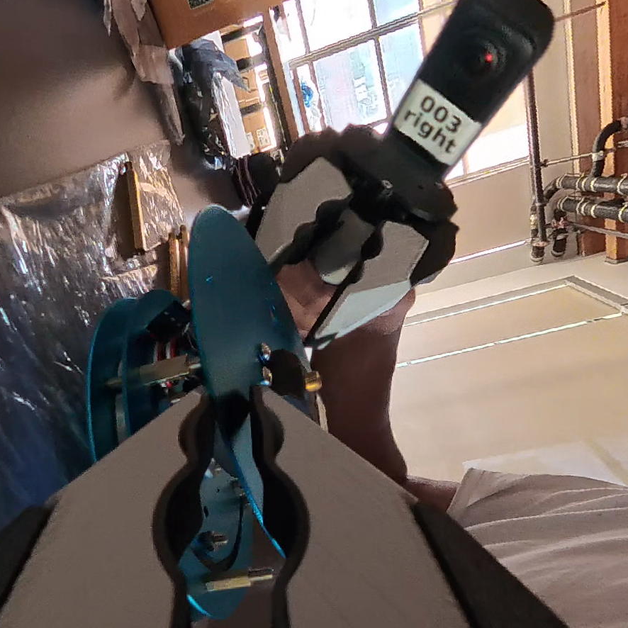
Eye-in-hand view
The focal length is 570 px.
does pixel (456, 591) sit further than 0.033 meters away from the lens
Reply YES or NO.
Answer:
YES.
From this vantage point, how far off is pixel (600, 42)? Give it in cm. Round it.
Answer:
566 centimeters.
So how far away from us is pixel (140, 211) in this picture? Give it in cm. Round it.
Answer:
27 centimeters.
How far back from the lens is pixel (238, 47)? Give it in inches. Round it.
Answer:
25 inches.
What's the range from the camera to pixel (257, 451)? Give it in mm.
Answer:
122 millimeters.
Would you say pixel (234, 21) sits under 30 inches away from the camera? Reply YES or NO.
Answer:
YES.
